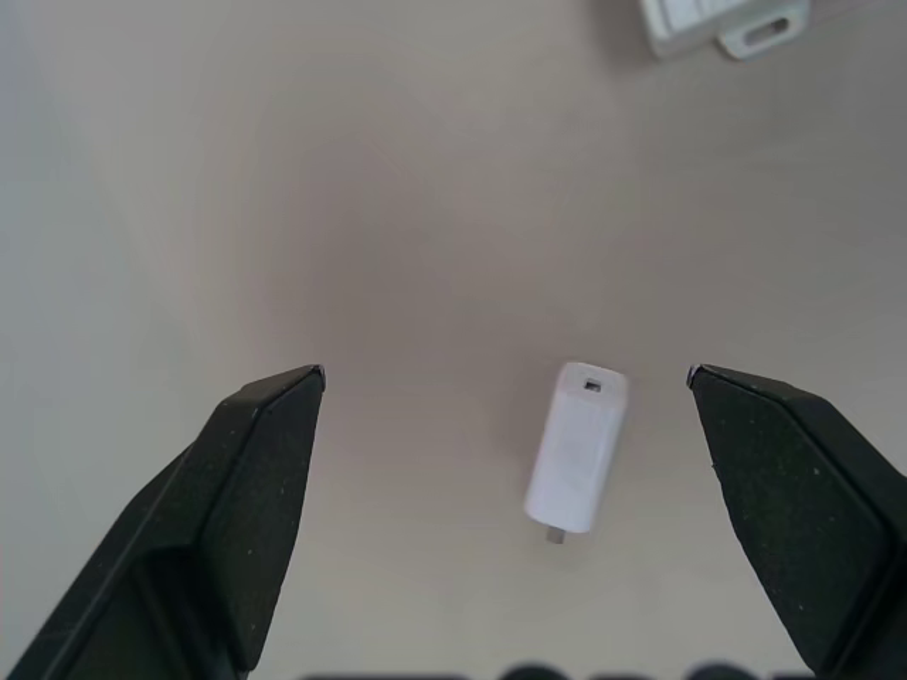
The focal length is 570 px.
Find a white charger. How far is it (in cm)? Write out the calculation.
Location: (574, 446)
Edge pixels: (555, 529), (598, 367)
Size in the image = sqrt((598 - 555)^2 + (529 - 367)^2) = 168 px
Actual size ≈ 5.2 cm
Depth = focal length * actual size / size in the image = 570 * 5.2 / 168 = 17.6 cm
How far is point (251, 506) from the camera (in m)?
0.068
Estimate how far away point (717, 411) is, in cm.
9.3
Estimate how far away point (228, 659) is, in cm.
6.6
